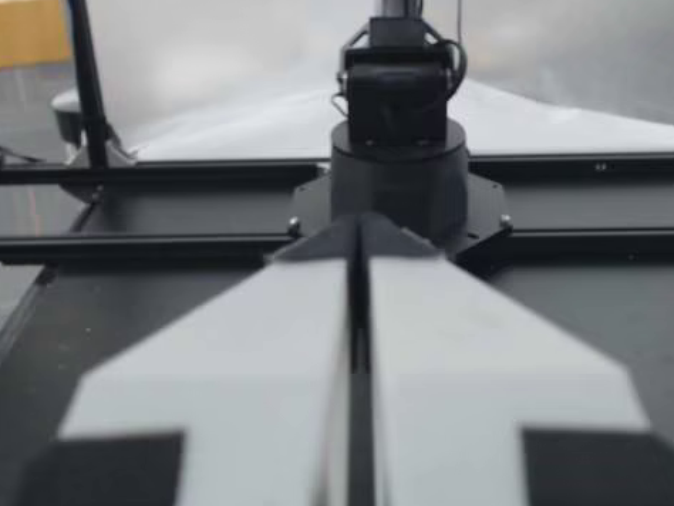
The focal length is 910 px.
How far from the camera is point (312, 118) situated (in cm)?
108.2

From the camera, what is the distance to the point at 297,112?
1.090 meters

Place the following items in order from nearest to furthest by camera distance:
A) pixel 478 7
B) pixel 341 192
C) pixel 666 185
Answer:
pixel 341 192
pixel 666 185
pixel 478 7

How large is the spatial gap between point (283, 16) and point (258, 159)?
0.176 metres

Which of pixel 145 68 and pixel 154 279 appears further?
pixel 145 68

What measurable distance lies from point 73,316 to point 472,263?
343mm

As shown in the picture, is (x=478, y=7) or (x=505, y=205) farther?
(x=478, y=7)

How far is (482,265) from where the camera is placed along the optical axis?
800mm

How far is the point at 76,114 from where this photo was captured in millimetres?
1031

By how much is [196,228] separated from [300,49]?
11.73 inches

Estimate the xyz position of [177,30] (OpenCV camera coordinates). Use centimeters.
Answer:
(-17.6, -24.6, 100.2)

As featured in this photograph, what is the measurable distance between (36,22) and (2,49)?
0.379ft

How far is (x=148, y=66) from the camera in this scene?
100.7 centimetres

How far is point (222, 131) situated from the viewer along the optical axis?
106.3 cm

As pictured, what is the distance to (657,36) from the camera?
41.45 inches

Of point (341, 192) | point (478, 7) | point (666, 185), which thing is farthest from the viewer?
point (478, 7)

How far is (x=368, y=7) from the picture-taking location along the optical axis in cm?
106.4

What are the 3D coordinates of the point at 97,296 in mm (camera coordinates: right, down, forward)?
(-203, 37, 772)

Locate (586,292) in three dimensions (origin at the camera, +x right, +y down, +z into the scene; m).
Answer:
(0.207, 0.032, 0.748)

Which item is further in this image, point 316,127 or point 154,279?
point 316,127

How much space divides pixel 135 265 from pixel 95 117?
0.229 meters

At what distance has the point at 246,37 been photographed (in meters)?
1.035

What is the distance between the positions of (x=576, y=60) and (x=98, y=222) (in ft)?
1.982
